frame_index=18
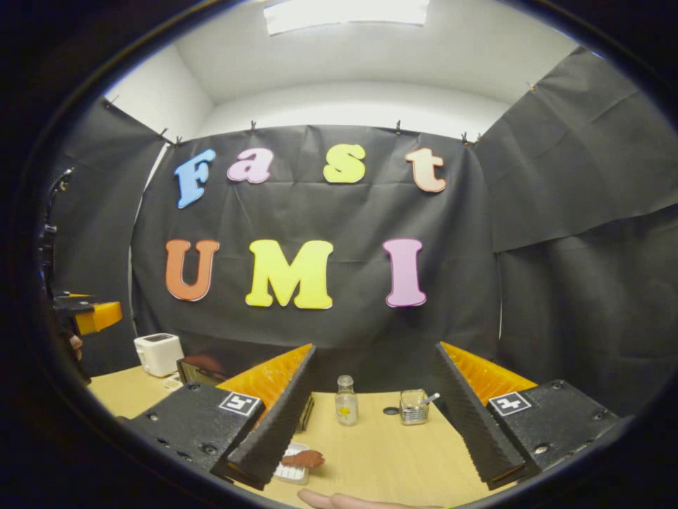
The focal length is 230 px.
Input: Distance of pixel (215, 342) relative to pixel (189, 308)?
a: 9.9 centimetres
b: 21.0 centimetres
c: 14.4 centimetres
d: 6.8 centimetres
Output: b
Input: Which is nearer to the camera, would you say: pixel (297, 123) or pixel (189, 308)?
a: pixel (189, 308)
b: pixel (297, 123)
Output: a
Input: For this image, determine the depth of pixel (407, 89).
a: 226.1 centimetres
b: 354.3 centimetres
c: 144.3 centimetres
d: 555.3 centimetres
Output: c
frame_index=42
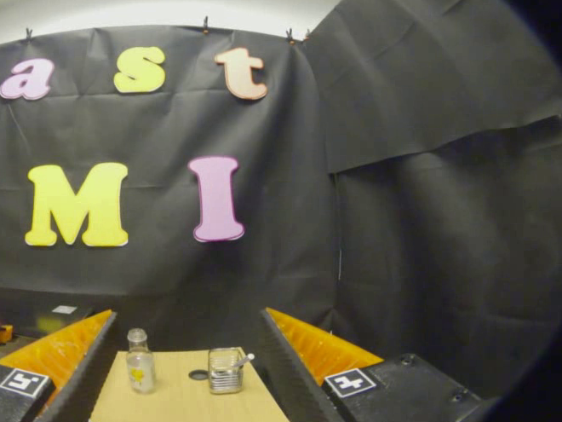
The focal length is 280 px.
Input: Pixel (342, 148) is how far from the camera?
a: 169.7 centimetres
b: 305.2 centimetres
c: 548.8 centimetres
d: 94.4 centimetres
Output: d
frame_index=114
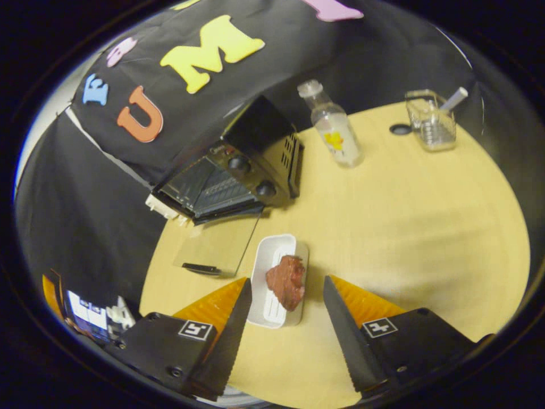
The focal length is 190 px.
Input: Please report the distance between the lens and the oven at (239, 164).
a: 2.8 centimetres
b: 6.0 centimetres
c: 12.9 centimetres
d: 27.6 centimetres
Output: d
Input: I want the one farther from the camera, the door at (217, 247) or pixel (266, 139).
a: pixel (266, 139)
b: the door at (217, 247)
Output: b
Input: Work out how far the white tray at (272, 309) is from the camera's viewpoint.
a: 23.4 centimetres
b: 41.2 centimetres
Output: a
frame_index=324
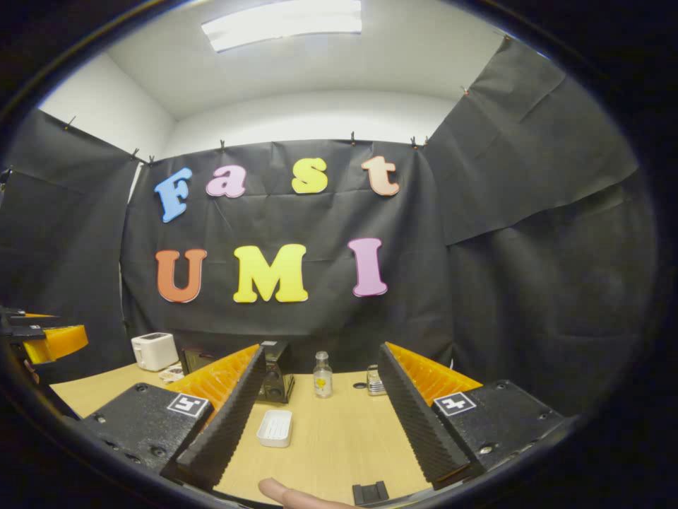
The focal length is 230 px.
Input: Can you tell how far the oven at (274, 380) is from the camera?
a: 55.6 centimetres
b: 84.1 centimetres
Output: a
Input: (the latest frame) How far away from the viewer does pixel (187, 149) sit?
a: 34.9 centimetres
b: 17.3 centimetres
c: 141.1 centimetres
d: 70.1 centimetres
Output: c
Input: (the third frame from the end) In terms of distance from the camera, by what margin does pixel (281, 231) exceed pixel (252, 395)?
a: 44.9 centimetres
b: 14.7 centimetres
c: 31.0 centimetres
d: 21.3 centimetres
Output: a
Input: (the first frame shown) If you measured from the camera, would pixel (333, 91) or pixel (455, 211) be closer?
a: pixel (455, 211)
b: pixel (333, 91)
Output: a
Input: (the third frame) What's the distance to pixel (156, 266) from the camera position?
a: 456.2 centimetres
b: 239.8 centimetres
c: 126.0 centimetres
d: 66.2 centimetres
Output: d
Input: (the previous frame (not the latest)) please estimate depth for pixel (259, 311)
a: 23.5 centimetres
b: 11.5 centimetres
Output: a
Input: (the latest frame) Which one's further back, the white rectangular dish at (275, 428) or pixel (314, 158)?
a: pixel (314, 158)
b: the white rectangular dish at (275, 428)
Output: a
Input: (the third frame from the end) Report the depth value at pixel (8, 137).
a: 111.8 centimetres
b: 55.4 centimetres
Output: b
